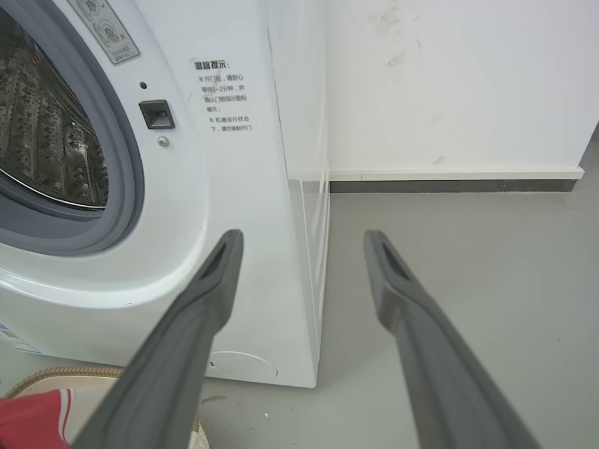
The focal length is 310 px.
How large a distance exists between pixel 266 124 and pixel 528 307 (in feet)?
2.158

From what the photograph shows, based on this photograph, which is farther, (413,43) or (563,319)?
(413,43)

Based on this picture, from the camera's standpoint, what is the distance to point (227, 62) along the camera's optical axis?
0.619 ft

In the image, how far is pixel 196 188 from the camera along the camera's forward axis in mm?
275

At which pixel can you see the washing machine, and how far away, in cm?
[238, 188], 25.0 cm

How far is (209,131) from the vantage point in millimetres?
220

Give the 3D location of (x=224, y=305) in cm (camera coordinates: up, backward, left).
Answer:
(-2.3, -8.9, 2.2)

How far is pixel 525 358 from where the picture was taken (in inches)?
20.73

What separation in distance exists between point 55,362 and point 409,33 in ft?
3.336

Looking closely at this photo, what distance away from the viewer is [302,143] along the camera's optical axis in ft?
1.043

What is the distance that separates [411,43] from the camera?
26.95 inches

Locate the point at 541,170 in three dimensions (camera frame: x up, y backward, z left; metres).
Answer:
(0.147, -0.815, -0.656)

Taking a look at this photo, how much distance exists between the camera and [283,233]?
0.913 ft

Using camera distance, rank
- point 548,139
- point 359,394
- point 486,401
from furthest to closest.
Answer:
point 548,139, point 359,394, point 486,401

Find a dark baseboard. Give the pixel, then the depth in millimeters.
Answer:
(450,184), 887 millimeters

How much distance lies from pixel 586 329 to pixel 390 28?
2.383ft

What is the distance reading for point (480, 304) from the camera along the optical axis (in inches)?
24.40

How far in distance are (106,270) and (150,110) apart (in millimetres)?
252

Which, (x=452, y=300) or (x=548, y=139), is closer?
(x=452, y=300)
